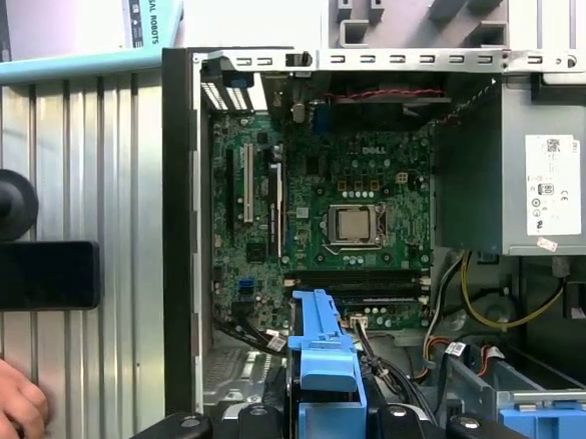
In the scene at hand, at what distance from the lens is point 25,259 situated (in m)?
0.449

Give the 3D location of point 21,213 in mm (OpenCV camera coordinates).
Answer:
(-312, -7, 455)

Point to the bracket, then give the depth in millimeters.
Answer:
[321, 354], 131 millimeters

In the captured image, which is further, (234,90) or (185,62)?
(234,90)

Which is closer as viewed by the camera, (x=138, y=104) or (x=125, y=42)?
(x=125, y=42)

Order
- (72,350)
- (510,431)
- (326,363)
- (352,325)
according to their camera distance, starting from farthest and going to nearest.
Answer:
1. (72,350)
2. (352,325)
3. (326,363)
4. (510,431)

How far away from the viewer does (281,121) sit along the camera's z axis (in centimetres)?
44.5

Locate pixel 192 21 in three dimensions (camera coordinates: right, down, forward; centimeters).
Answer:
(-11.7, -23.1, 46.5)

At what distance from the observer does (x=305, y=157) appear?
0.446 m

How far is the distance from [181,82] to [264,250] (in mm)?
207

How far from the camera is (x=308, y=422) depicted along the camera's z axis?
0.379 ft

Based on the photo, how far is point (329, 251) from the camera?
17.44 inches

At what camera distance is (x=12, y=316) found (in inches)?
18.11

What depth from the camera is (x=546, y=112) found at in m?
0.306

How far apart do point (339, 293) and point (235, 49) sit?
0.268m

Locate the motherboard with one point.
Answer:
(348, 203)

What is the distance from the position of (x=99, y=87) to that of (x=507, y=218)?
45.1 cm

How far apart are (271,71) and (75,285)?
1.091 feet

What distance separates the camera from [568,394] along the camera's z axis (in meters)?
0.293
